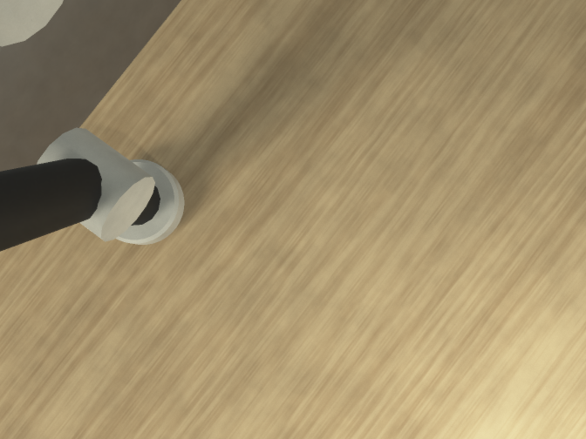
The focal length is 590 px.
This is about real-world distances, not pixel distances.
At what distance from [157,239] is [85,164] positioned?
18.7cm

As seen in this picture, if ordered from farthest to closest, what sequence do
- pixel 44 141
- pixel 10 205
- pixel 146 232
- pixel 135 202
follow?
pixel 44 141
pixel 146 232
pixel 135 202
pixel 10 205

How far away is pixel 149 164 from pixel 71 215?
0.21 metres

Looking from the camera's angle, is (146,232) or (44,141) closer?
(146,232)

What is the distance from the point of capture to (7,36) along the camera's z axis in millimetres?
337

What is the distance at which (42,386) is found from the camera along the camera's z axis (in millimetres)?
699

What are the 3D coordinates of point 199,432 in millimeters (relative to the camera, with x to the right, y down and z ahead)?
(-109, 247, 684)

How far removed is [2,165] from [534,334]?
0.88m

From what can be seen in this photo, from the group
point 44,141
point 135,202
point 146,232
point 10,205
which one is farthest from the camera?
point 44,141

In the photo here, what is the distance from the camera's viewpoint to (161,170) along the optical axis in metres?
0.68

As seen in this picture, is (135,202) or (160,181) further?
(160,181)

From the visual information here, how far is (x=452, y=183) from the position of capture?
696mm

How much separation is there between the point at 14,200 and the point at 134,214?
0.535ft

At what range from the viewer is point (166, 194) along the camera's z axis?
0.68 metres

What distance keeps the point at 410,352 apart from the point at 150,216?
33.5 centimetres

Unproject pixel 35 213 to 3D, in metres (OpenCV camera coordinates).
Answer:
(-0.192, -0.004, 0.439)

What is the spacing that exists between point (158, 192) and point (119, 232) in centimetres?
11.2

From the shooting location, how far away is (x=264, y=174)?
70.9 centimetres

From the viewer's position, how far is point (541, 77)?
0.70m

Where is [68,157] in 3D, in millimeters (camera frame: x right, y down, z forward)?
(-200, -56, 526)

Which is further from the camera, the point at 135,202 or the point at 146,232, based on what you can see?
the point at 146,232

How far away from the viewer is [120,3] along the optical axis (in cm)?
100.3

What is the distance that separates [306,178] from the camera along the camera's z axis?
0.71m
